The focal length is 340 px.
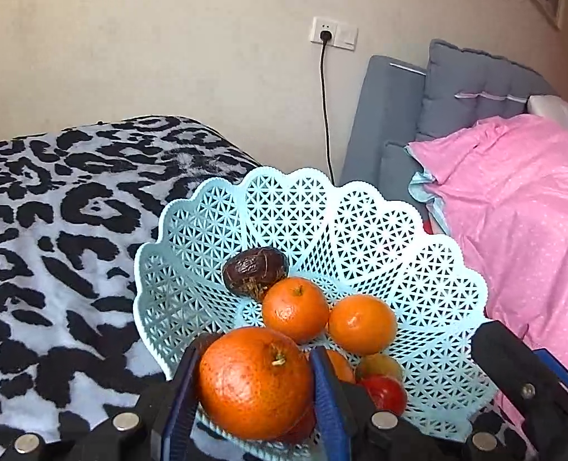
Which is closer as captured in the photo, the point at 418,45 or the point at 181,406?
the point at 181,406

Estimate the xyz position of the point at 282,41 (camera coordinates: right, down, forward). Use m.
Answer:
(0.008, -0.584, 0.944)

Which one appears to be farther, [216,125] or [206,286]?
[216,125]

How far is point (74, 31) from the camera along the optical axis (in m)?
0.649

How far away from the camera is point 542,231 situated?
0.712m

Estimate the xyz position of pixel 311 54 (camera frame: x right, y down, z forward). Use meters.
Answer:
(0.097, -0.573, 1.008)

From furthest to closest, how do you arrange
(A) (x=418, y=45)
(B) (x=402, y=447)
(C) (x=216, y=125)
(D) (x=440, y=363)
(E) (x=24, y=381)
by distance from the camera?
(A) (x=418, y=45)
(C) (x=216, y=125)
(D) (x=440, y=363)
(E) (x=24, y=381)
(B) (x=402, y=447)

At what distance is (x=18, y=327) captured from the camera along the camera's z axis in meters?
0.156

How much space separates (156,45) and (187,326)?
877mm

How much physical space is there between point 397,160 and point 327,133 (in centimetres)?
27.2

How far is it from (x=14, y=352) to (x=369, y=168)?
1187 mm

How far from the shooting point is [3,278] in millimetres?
178

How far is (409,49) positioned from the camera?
1.158m

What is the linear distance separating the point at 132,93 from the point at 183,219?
80.0 cm

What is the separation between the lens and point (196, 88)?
0.905m

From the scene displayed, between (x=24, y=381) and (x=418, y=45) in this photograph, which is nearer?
(x=24, y=381)

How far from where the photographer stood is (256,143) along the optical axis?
1094 millimetres

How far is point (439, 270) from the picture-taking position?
0.237 meters

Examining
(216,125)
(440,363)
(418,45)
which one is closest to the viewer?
(440,363)

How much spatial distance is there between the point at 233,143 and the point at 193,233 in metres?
0.890

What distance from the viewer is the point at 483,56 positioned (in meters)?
1.039

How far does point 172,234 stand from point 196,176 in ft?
0.514

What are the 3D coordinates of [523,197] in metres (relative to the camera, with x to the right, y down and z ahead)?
(0.698, -0.115, 0.815)
